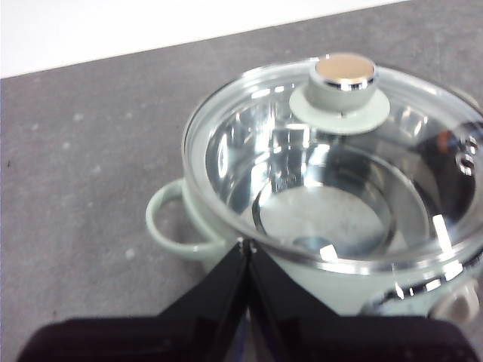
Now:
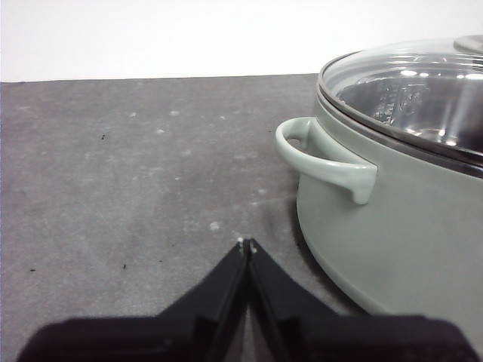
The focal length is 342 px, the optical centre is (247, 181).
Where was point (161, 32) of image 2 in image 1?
[46, 19]
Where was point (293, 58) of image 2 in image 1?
[195, 23]
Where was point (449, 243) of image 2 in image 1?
hidden
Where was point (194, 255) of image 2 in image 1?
[114, 288]
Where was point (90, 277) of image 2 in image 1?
[26, 330]
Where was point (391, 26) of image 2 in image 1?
out of view
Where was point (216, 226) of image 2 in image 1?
[132, 253]
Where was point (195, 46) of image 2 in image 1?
[86, 27]
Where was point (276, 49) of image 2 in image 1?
[176, 17]
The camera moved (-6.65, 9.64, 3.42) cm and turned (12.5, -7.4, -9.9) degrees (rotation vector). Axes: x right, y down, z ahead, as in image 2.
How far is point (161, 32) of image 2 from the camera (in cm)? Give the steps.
Match in image 1: (46, 19)
Lens distortion: small
With the camera's turn undone = (46, 19) rotated by (-12.5, 7.4, 9.9) degrees = (134, 85)
Parallax in y = 85 - 32 = 53 px
Pixels from centre = 85 - 181 = -96 px
Depth = (focal length * move down - pixels from centre * move ahead) / parallax = (342 * 9.64 - (-96) * 3.42) / 53 = (3296.88 - (-328.32)) / 53 = 3625.2 / 53 = 68.4 cm
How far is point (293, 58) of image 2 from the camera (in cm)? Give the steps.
Match in image 1: (195, 23)
Lens distortion: small
With the camera's turn undone = (195, 23) rotated by (-12.5, 7.4, 9.9) degrees = (261, 105)
Parallax in y = 105 - 58 = 47 px
Pixels from centre = 105 - 181 = -76 px
Depth = (focal length * move down - pixels from centre * move ahead) / parallax = (342 * 9.64 - (-76) * 3.42) / 47 = (3296.88 - (-259.92)) / 47 = 3556.8 / 47 = 75.7 cm
